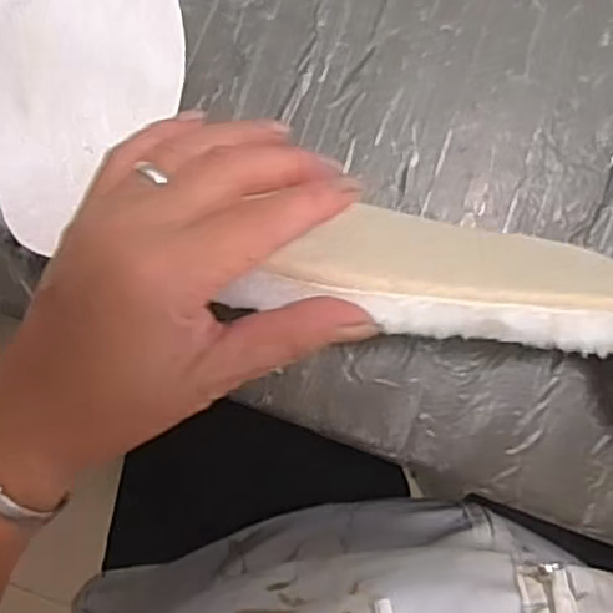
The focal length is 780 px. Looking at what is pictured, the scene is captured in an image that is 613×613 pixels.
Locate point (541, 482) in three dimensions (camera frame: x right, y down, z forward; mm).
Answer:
(103, 78, 371)

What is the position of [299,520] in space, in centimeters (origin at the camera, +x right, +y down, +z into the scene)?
(-0.6, 11.1, 41.9)

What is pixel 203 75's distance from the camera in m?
0.364

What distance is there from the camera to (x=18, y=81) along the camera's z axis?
1.083 ft

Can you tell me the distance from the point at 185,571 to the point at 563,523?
0.616 feet

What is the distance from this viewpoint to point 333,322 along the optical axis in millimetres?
261

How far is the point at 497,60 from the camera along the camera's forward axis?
0.368 meters

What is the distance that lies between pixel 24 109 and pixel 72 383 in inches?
5.81

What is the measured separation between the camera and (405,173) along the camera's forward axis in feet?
1.206

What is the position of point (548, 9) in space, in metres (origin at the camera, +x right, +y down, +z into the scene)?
(0.110, -0.138, 0.368)

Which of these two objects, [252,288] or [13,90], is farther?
[13,90]

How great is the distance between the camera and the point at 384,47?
36.7 centimetres

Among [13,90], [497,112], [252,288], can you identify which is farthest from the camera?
[497,112]

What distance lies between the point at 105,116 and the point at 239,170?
11.3 centimetres

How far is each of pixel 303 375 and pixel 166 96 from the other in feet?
0.470

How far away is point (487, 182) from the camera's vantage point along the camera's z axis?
368mm

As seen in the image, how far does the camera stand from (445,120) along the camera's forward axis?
1.209 ft

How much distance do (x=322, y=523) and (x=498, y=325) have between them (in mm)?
173

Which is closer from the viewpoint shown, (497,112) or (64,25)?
(64,25)

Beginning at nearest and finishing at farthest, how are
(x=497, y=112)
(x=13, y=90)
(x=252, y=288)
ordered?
(x=252, y=288)
(x=13, y=90)
(x=497, y=112)

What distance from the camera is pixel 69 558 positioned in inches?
18.90
